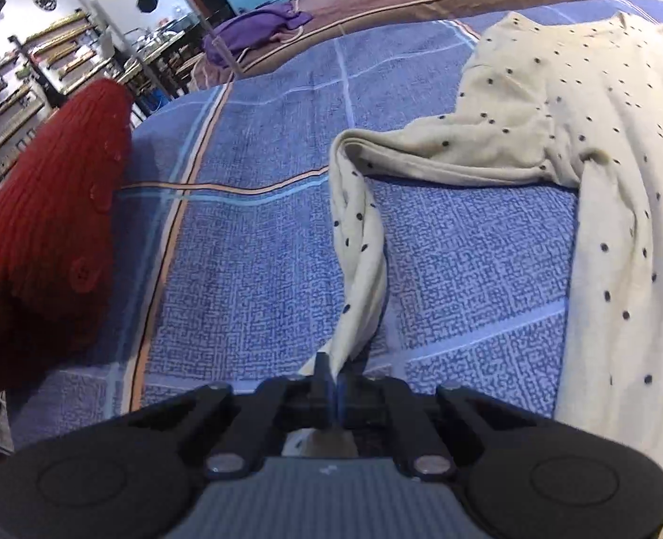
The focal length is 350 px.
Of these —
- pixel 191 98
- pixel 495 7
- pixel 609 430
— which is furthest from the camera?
pixel 495 7

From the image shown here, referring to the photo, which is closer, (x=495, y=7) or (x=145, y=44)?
(x=495, y=7)

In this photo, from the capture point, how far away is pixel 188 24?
3408 mm

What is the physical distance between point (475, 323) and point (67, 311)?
20.7 cm

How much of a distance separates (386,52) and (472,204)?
0.26 m

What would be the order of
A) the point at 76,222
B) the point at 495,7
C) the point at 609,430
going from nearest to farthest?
the point at 609,430, the point at 76,222, the point at 495,7

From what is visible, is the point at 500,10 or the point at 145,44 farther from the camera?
the point at 145,44

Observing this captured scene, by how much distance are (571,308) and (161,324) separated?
0.22 metres

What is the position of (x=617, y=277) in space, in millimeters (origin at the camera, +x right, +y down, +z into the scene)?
(123, 3, 115)

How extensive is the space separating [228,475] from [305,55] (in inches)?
18.31

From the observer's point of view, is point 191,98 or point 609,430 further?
point 191,98

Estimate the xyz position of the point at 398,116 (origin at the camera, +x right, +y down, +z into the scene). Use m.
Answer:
(0.054, -0.123, 0.262)

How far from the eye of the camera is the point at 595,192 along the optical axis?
0.461ft

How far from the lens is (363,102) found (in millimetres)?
293

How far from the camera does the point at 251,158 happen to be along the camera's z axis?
29.8cm

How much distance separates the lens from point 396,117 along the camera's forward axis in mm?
262

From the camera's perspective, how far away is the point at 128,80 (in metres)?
2.29

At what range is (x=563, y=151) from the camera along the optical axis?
164 mm

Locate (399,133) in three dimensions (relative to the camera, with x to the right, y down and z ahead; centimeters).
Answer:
(4.1, -8.2, 20.0)

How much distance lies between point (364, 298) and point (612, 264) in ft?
0.37

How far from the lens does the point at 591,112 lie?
0.564 ft

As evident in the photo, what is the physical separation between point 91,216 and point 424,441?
0.683 ft

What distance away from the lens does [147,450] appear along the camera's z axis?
5.7cm
